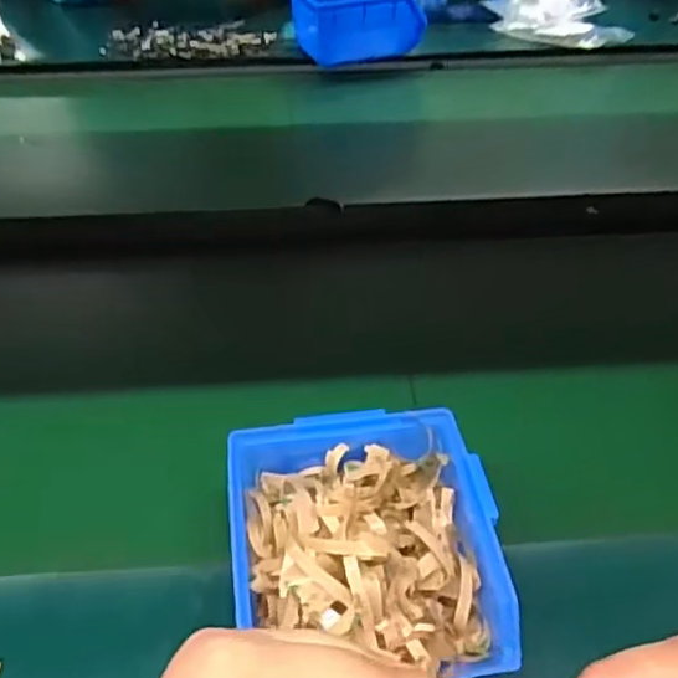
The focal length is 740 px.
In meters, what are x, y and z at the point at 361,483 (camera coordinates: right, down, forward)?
(0.012, 0.076, 0.389)

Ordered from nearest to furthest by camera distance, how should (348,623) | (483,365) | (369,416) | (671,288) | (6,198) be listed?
(348,623), (369,416), (671,288), (483,365), (6,198)

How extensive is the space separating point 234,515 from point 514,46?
0.773 m

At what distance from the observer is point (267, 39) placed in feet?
2.983

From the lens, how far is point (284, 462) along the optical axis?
400mm

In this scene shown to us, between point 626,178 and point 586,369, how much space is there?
31.5cm

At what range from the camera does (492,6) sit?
950mm

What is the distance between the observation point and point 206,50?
0.882 m

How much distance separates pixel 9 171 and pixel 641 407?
1079 millimetres

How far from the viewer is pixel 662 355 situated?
2.628 ft

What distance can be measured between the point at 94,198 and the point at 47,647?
43.93 inches

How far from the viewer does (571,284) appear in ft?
2.781

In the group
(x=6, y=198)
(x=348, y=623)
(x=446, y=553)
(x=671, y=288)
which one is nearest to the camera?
(x=348, y=623)

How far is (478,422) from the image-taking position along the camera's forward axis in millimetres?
888

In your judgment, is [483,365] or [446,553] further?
[483,365]

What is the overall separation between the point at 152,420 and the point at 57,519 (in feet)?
0.475

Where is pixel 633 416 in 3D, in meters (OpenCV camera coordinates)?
(0.323, 0.085, 0.812)

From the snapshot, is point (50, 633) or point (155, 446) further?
point (155, 446)

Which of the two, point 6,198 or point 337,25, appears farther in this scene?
point 6,198

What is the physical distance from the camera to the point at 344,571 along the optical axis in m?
0.329

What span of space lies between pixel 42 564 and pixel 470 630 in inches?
20.24

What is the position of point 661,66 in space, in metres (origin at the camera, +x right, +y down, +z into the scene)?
(0.400, -0.338, 0.922)

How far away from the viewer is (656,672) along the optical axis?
0.716 feet
